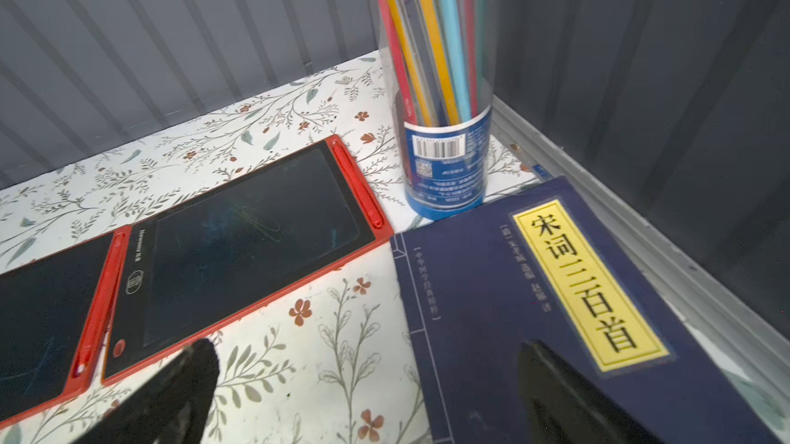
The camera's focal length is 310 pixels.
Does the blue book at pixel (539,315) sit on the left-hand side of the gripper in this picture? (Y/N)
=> N
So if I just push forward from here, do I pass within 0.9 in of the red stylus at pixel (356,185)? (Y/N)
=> N
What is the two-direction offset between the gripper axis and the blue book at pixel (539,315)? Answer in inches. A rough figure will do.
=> right: 4, down: 2
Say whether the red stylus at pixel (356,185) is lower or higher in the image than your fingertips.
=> higher
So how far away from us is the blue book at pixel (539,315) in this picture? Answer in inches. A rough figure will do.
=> 7
